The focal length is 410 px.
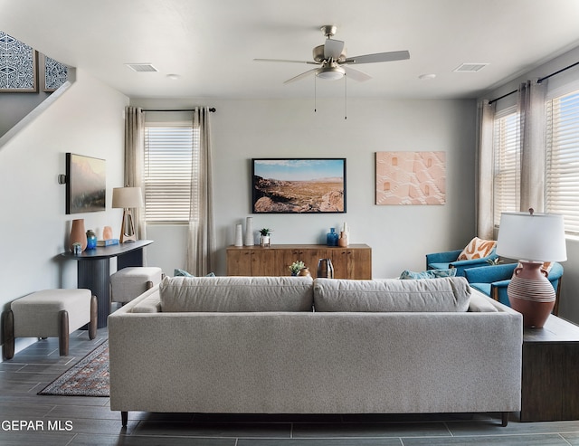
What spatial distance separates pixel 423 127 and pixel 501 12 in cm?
286

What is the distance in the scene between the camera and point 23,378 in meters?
3.01

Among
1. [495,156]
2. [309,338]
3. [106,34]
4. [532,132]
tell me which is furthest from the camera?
[495,156]

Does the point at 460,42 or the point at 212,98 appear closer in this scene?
the point at 460,42

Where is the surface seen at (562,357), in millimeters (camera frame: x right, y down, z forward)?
(1523, 753, 2277)

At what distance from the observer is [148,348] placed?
2217mm

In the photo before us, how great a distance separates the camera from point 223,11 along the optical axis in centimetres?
313

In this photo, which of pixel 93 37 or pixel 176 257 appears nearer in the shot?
pixel 93 37

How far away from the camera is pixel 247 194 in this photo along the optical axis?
6.03m

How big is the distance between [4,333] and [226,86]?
3.62 metres

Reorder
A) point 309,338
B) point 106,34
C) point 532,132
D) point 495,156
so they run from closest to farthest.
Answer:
point 309,338
point 106,34
point 532,132
point 495,156

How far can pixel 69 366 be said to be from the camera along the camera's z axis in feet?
10.6

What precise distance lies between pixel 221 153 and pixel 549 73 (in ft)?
13.6

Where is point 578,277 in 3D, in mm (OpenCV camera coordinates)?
(2767, 520, 3904)

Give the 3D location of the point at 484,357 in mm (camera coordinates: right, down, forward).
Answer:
(1055, 729, 2207)

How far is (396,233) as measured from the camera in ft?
19.9

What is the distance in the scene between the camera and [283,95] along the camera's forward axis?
5758 millimetres

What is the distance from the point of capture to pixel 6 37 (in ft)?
16.2

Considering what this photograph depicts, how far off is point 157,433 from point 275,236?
3.95m

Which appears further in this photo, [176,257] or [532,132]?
[176,257]

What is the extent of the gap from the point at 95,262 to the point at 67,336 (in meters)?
0.87

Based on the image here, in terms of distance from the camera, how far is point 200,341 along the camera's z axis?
7.26 feet

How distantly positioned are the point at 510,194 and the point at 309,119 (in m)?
2.88
